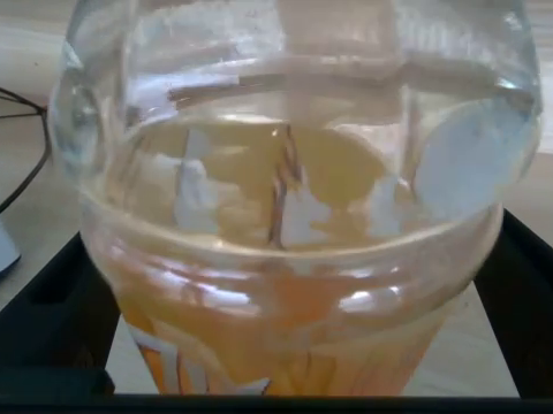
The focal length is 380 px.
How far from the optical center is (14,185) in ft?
1.22

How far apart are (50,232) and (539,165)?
471 mm

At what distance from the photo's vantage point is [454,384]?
0.691ft

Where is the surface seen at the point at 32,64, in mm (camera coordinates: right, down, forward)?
(-366, -214, 555)

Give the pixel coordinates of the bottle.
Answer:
(296, 207)

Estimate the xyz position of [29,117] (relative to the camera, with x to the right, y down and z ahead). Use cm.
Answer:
(-33.0, -11.9, 49.5)

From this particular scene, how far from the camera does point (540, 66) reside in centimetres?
36.8

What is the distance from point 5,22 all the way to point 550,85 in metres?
0.69

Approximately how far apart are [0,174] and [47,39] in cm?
24.3

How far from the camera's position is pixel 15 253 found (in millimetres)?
274

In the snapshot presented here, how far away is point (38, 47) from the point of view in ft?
1.76

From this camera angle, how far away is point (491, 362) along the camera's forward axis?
0.726ft

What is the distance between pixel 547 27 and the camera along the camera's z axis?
34.6 centimetres

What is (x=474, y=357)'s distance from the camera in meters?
0.22
